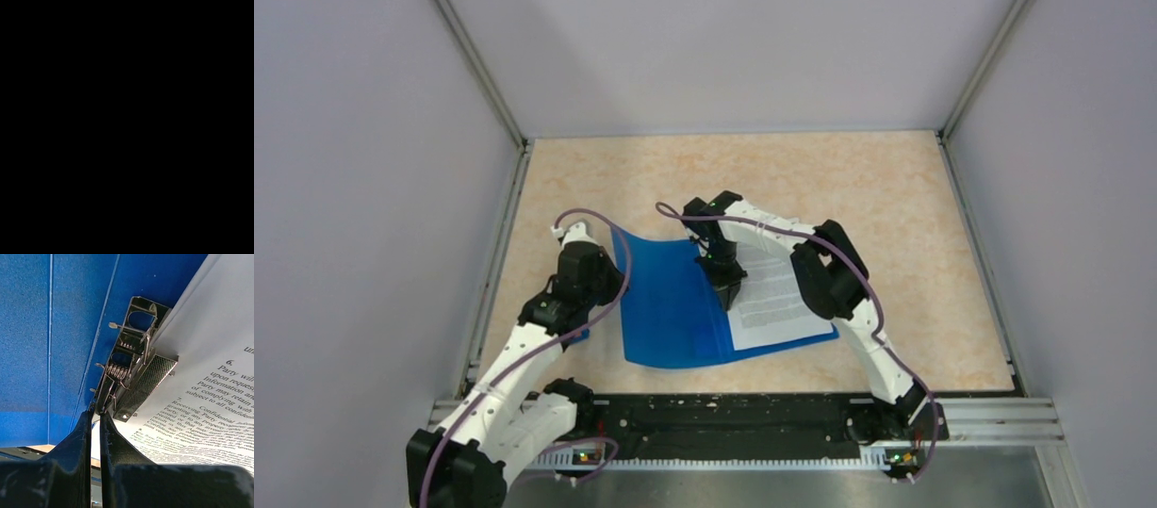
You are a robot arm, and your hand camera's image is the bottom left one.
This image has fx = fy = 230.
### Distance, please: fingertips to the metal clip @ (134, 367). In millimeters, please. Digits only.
61

